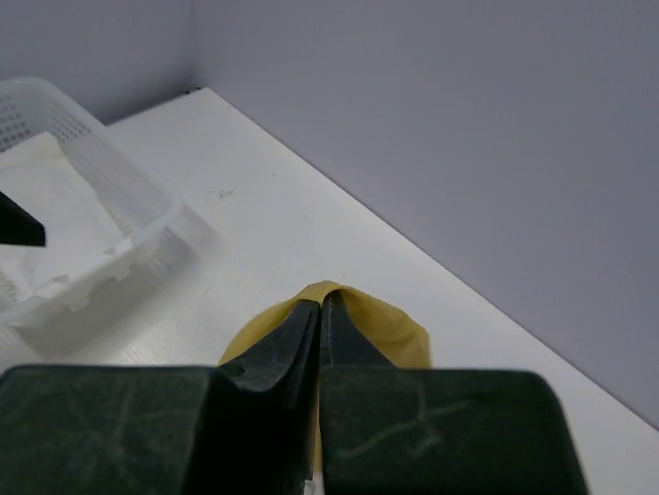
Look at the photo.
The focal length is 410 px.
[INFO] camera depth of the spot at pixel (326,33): 60.4cm
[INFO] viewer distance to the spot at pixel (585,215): 51.4cm
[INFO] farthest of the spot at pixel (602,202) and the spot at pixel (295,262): the spot at pixel (295,262)
